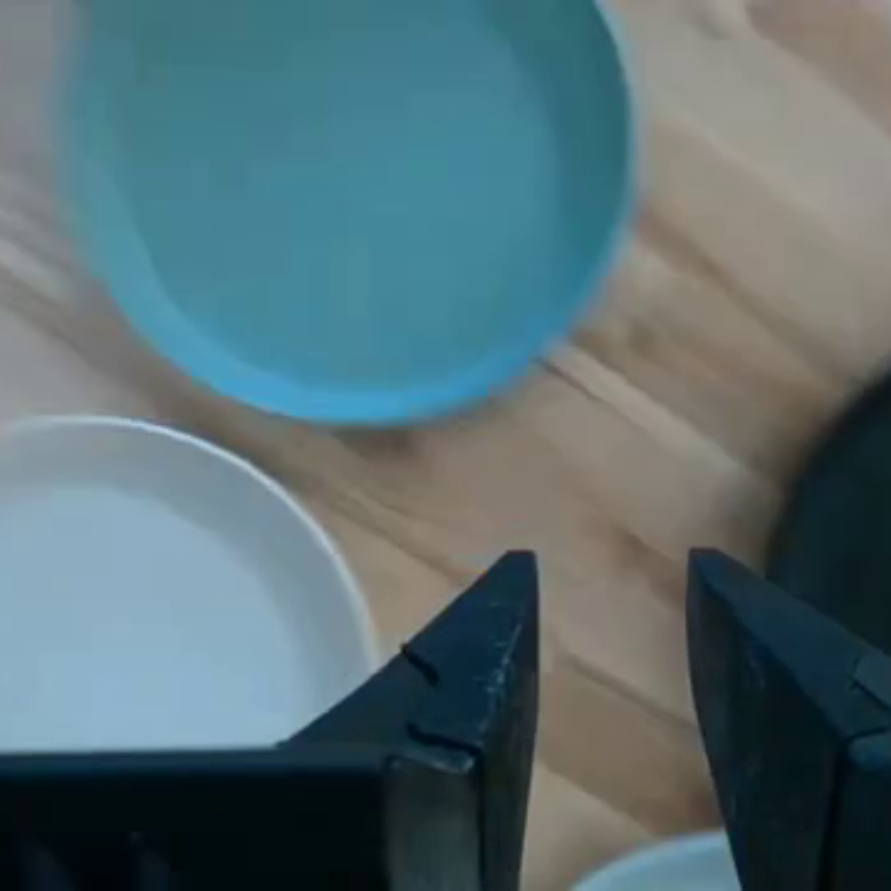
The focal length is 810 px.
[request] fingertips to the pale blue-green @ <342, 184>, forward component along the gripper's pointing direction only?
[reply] Only counting the approach direction, the pale blue-green @ <342, 184> is forward of the fingertip plane by 196 mm.
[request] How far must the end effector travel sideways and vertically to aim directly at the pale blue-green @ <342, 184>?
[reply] The sideways and vertical offset from the gripper's axis to the pale blue-green @ <342, 184> is 80 mm left and 43 mm up.
